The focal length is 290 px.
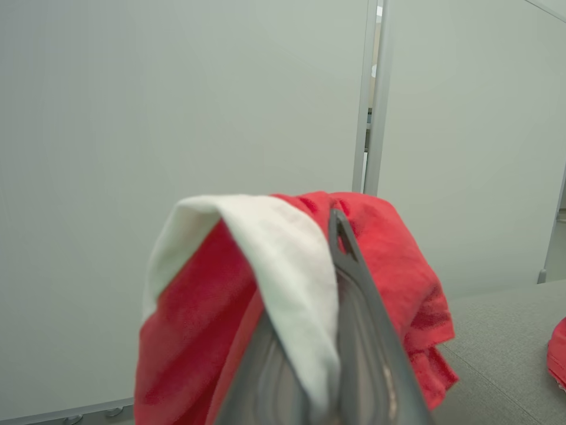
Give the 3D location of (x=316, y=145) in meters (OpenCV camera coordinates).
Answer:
(0.085, -0.169, 0.716)

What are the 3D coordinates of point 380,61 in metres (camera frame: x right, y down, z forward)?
(0.256, -0.399, 0.720)

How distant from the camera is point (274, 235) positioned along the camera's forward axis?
0.211 ft

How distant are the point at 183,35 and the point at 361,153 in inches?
19.23

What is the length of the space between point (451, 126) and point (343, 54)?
1.358 feet

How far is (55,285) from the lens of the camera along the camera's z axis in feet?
2.013

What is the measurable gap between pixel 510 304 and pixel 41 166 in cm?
99.6

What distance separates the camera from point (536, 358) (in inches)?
16.84

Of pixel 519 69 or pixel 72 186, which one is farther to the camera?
pixel 519 69

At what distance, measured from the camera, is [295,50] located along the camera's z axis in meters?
0.649

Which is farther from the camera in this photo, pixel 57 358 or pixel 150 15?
pixel 57 358

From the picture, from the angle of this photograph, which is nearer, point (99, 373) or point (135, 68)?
point (135, 68)

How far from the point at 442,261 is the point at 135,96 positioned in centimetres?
98.3

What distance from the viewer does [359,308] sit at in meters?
0.064

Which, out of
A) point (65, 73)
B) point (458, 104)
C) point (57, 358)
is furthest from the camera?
point (458, 104)

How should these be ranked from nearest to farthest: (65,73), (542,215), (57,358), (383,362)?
(383,362)
(65,73)
(57,358)
(542,215)

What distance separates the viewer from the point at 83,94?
555mm

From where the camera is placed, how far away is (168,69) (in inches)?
23.06

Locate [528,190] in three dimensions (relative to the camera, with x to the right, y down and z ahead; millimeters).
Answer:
(935, -83, 986)

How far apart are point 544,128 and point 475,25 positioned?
498 mm

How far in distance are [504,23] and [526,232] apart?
0.768m

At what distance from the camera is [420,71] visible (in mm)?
755

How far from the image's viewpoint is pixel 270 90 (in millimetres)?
654
